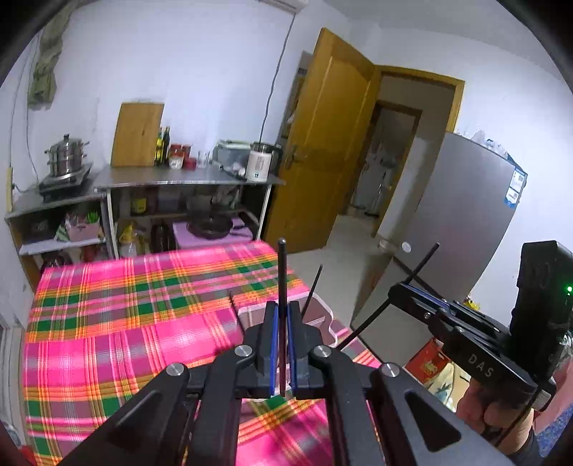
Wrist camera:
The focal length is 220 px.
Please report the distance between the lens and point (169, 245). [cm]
150.3 cm

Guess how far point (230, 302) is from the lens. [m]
0.493 m

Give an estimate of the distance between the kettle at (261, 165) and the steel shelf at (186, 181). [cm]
46.4 cm

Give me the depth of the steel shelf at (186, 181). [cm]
108.1 cm

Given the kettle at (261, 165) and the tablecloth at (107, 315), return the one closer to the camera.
the tablecloth

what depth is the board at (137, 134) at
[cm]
104.3 cm

